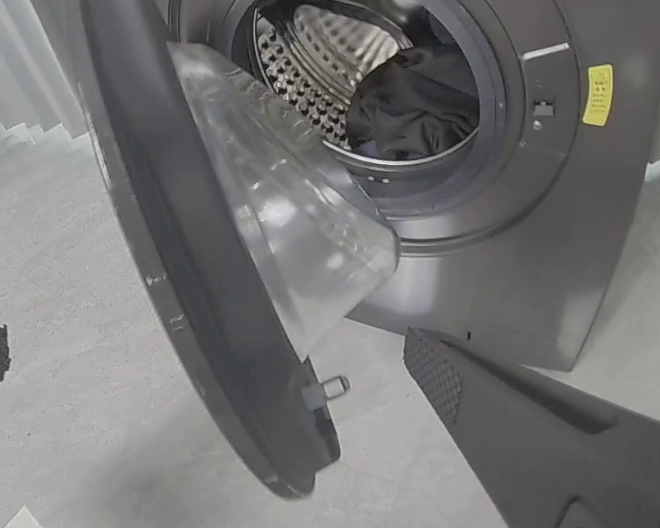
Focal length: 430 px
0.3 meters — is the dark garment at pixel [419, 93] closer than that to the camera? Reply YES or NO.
NO
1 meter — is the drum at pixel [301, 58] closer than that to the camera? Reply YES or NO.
YES
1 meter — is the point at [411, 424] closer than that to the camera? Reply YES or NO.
YES
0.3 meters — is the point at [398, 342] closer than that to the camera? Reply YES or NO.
NO
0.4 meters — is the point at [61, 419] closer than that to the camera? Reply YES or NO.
NO
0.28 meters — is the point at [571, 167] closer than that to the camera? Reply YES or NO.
NO
